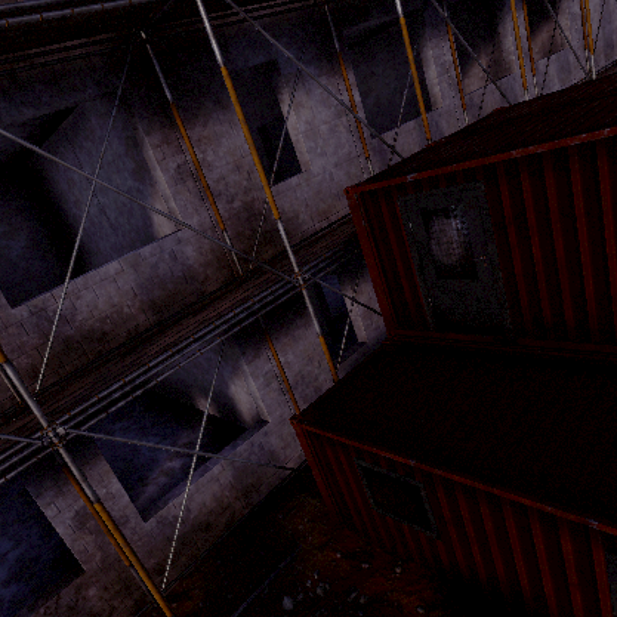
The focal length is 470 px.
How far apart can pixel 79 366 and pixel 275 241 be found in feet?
13.8

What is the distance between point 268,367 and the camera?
9.07 metres

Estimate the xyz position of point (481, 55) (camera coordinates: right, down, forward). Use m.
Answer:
(5.24, -7.71, 15.68)

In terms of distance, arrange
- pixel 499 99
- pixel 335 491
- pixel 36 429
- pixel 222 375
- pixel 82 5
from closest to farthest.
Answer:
pixel 36 429 → pixel 82 5 → pixel 335 491 → pixel 222 375 → pixel 499 99

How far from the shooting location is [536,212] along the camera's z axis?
228 inches

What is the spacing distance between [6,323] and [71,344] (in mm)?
889

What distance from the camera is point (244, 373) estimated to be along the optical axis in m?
8.91

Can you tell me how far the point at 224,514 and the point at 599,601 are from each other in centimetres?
600

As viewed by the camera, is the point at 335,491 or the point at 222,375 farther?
the point at 222,375

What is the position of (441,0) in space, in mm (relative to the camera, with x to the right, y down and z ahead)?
(3057, -7162, 11977)

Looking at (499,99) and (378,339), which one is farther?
(499,99)

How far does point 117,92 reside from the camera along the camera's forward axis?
22.7ft

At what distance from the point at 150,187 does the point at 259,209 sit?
2.10m

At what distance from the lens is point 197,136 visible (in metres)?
7.98

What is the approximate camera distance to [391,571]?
6.45 metres

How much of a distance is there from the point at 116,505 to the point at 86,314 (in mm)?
3067

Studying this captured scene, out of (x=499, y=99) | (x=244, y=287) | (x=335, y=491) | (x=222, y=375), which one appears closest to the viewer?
(x=335, y=491)

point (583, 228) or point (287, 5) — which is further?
point (287, 5)

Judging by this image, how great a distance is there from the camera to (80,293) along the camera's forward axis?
6.74 metres

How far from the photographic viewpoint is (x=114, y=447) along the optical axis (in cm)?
1249

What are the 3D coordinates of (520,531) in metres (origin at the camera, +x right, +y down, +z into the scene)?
(2.08, 2.22, 4.70)

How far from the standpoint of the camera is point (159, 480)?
10334 mm

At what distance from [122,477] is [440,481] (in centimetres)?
861
